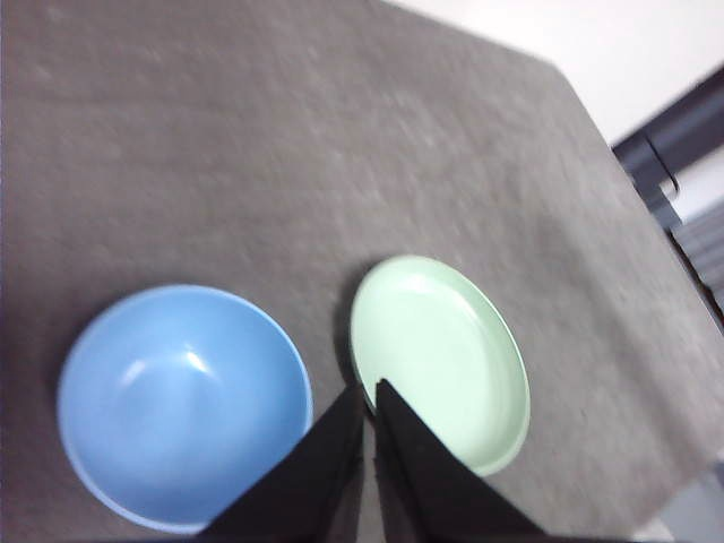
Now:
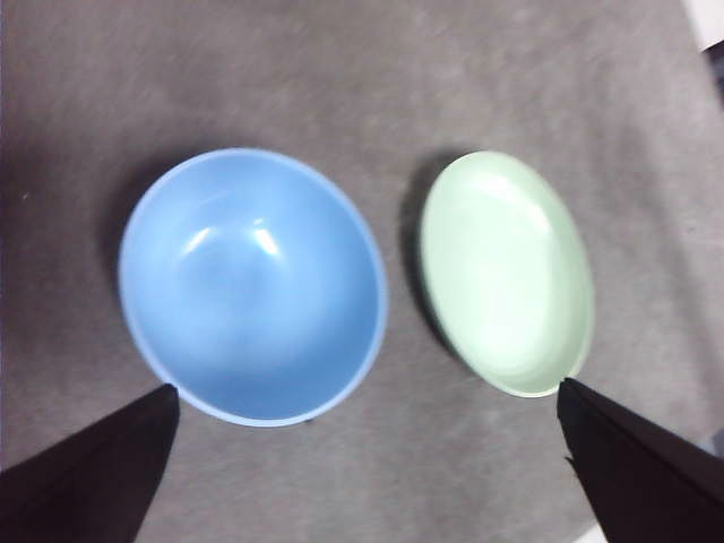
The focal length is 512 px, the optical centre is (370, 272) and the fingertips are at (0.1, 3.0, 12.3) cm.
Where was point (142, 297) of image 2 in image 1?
[81, 432]
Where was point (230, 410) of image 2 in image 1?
[173, 522]
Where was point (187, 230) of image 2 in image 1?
[122, 366]
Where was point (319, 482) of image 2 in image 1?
out of view
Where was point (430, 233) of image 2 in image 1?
[358, 335]
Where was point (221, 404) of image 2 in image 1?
[162, 518]
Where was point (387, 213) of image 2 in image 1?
[320, 322]
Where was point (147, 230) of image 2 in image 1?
[83, 371]
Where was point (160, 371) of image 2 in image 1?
[103, 497]
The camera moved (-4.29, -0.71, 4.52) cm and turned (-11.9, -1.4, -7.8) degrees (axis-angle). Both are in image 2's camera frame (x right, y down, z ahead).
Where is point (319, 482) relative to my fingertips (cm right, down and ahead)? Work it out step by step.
Same point in image 1: out of view, so can't triangulate
Depth by eye ~ 30.1 cm
Right of the camera = (x - centre x) * depth / focal length = (319 - 370) * 30.1 / 512 = -3.0 cm
Down from the camera = (y - centre y) * depth / focal length = (482 - 272) * 30.1 / 512 = 12.3 cm
Offset = (right, down, depth) - fingertips = (-3.0, 12.3, 30.1) - (0.1, 3.0, 12.3) = (-3.1, 9.3, 17.8) cm
Would the fingertips close on that exact spot? no
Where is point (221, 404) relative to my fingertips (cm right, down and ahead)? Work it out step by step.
Same point in image 1: (162, 518)
Lens distortion: small
With the camera's turn undone = (162, 518) rotated by (11.9, 1.4, 7.8) degrees = (168, 370)
Parallax in x = 168 - 221 = -53 px
Pixels from centre = 168 - 370 = -202 px
Depth = (focal length * move right - pixels from centre * move ahead) / parallax = (512 * (-4.29) - (-202) * 4.52) / (-53) = (-2196.48 - (-913.04)) / (-53) = -1283.44 / (-53) = 24.2 cm
Right of the camera = (x - centre x) * depth / focal length = (221 - 370) * 24.2 / 512 = -7.0 cm
Down from the camera = (y - centre y) * depth / focal length = (404 - 272) * 24.2 / 512 = 6.2 cm
Offset = (right, down, depth) - fingertips = (-7.0, 6.2, 24.2) - (0.1, 3.0, 12.3) = (-7.1, 3.2, 11.9) cm
Would the fingertips close on that exact spot? no
